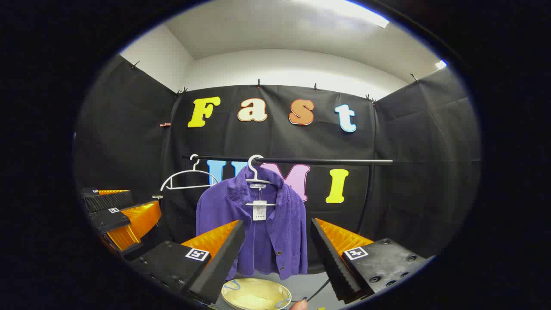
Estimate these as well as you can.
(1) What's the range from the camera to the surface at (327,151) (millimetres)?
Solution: 998 mm
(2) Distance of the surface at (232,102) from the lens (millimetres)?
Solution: 1007 mm
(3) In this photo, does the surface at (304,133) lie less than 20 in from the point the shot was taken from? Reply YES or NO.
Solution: NO
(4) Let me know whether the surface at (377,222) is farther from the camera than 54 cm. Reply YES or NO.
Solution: YES
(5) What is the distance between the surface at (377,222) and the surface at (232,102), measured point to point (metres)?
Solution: 1.695 m
